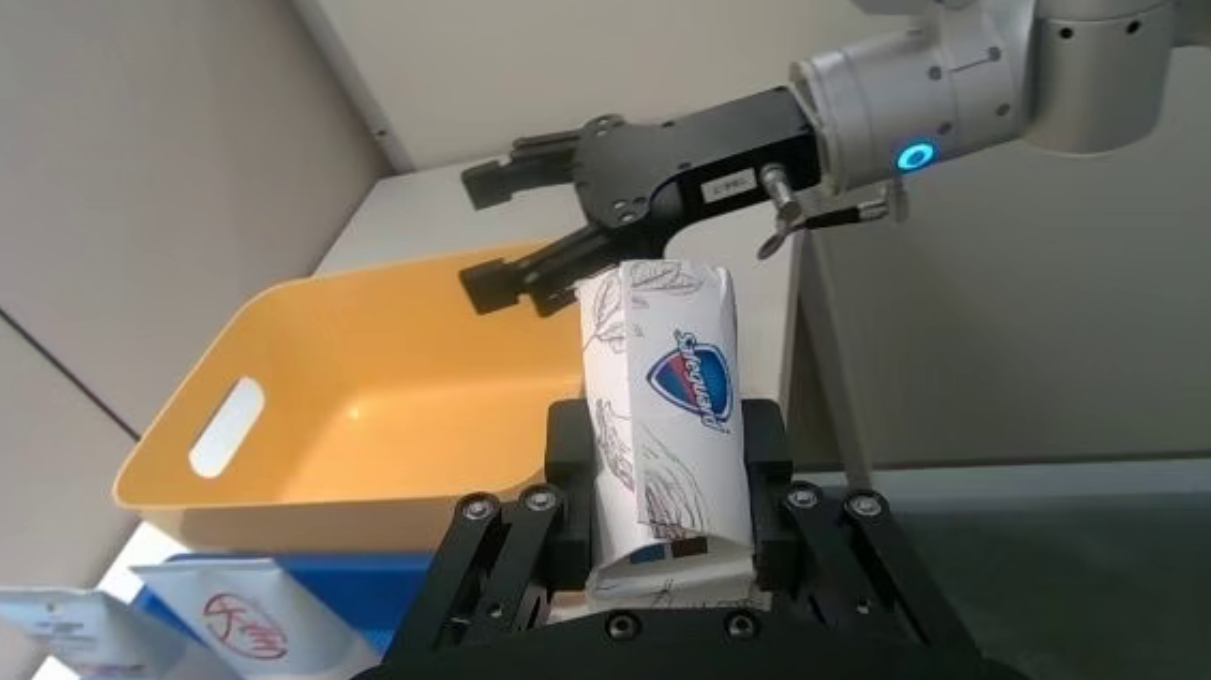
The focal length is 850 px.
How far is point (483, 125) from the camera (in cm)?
95.8
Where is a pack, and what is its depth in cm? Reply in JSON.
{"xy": [663, 423], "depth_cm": 15.4}
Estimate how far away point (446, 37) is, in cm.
88.7
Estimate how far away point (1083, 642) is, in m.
1.06
